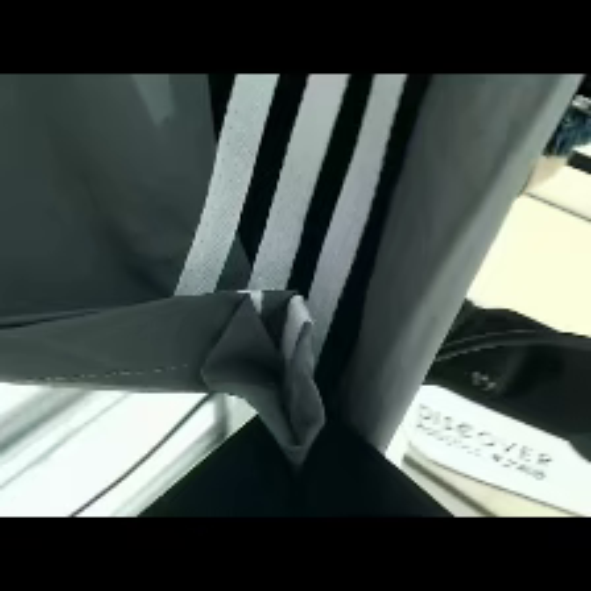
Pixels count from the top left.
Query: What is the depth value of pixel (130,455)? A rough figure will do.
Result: 38 centimetres
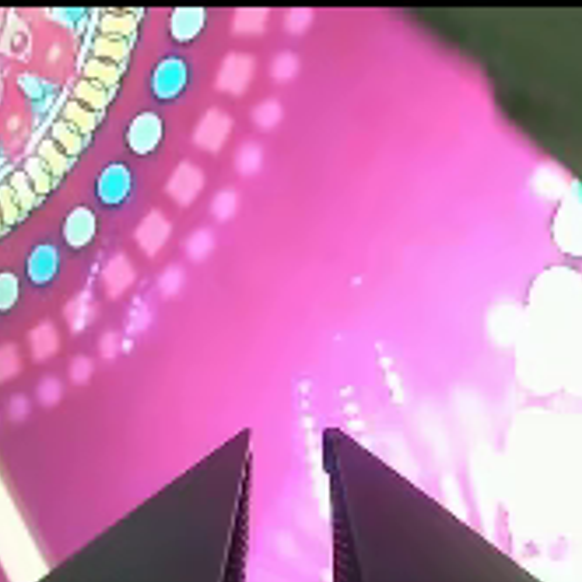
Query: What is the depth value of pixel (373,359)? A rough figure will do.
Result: 36 centimetres
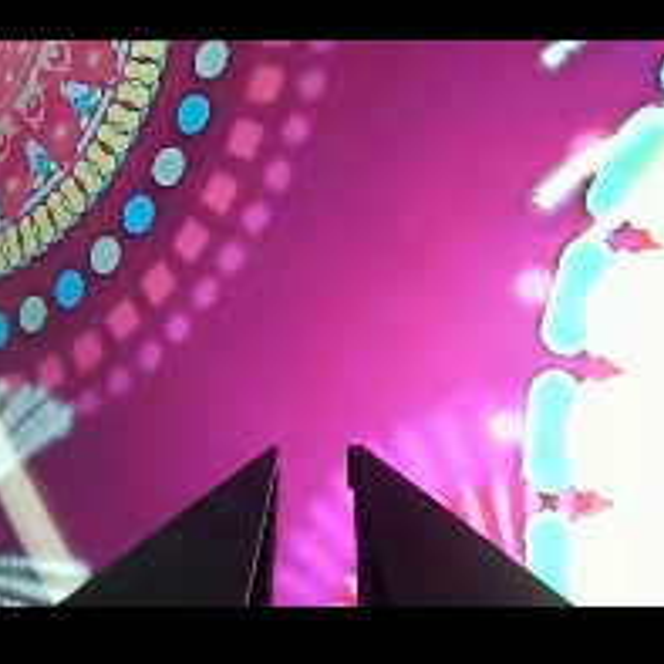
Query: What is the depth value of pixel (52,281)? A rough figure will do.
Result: 49 centimetres
